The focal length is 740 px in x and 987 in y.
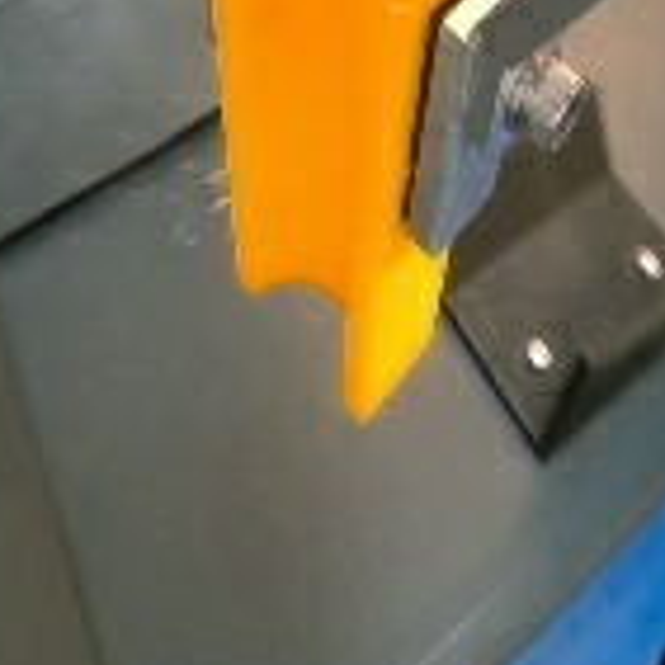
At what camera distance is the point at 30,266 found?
395 mm

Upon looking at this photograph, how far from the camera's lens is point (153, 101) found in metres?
0.41

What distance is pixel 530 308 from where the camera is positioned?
0.38 meters

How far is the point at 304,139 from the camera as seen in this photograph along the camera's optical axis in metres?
0.15

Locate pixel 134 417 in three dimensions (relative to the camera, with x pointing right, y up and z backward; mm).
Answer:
(-98, -31, -364)

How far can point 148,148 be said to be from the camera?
0.41 m

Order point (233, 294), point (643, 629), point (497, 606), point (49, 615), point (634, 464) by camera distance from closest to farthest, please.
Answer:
point (643, 629)
point (49, 615)
point (497, 606)
point (634, 464)
point (233, 294)

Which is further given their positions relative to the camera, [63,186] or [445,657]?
[63,186]

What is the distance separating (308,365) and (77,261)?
0.444 feet

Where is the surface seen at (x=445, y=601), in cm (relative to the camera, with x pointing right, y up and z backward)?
(4.9, -8.8, -33.5)

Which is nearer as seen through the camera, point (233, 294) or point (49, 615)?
point (49, 615)

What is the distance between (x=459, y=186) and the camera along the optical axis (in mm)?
123

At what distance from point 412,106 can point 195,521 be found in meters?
0.26

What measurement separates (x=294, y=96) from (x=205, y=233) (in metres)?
0.27

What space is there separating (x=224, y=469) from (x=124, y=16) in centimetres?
19.6

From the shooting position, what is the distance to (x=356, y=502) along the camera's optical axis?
1.151 feet

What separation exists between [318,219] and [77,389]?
9.37 inches

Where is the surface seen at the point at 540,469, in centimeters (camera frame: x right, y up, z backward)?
(9.7, -4.8, -35.9)

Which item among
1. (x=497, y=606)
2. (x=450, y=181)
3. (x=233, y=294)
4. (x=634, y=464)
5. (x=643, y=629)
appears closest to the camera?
(x=450, y=181)

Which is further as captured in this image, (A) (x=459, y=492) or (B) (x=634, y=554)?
(A) (x=459, y=492)

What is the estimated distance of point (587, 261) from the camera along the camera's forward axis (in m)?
0.40

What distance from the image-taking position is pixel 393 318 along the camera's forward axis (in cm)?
16.2

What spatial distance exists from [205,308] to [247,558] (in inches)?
4.03
